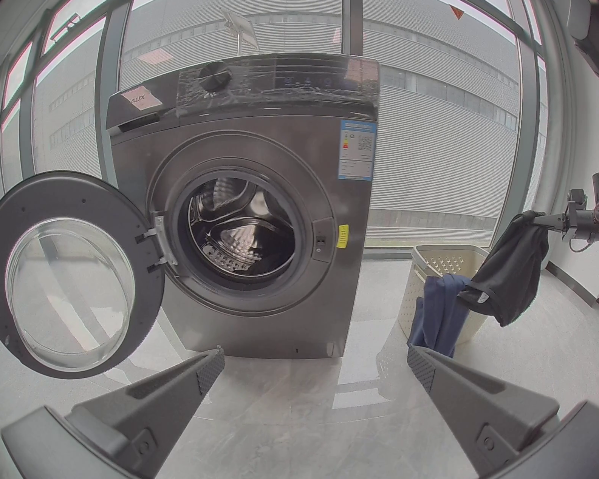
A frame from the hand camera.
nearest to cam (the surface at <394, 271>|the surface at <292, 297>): The surface at <292, 297>.
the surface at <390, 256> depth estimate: 50 inches.
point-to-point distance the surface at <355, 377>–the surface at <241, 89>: 33 inches.
